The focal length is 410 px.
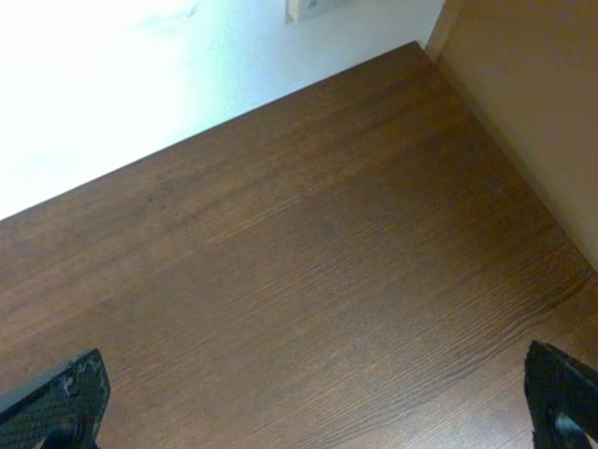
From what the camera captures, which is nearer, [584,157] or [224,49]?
[224,49]

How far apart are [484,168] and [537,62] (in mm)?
142

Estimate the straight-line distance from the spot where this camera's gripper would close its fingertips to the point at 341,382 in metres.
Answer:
0.379

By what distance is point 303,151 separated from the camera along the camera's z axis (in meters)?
0.538

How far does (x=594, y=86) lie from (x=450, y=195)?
7.61 inches

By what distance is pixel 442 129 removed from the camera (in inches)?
22.25

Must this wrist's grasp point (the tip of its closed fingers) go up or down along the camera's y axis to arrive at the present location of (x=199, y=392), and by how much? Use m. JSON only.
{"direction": "down", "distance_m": 0.145}

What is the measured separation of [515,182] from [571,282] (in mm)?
144

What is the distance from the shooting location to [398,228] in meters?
0.509

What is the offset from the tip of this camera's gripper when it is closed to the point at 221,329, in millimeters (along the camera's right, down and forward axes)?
(-88, 84, 360)

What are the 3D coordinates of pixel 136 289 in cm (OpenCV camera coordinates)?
(-18.6, 7.5, 46.3)

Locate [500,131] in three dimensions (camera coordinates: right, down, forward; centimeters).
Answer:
(29.3, -13.5, 58.5)

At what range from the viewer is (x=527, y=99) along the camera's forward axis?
52.3 cm

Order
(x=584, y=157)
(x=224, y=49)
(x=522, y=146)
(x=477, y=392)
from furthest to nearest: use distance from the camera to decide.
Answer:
1. (x=522, y=146)
2. (x=584, y=157)
3. (x=477, y=392)
4. (x=224, y=49)

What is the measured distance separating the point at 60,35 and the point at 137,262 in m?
0.250

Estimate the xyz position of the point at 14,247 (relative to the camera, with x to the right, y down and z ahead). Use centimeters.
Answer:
(-33.3, 2.7, 47.0)

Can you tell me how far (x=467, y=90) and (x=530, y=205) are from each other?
20.1 centimetres

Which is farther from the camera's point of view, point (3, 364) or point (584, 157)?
point (584, 157)

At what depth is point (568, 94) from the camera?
47.1 cm

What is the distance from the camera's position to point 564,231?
0.524m

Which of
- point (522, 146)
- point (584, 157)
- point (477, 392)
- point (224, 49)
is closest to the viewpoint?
point (224, 49)

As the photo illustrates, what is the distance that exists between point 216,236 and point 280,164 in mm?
127

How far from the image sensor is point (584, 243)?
0.524 meters

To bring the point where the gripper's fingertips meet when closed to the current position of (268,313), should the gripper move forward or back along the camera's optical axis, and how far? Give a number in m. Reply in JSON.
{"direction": "forward", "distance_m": 0.369}

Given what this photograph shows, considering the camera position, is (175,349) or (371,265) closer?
(175,349)

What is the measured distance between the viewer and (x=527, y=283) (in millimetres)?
497

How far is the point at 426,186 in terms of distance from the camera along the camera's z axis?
53.3cm
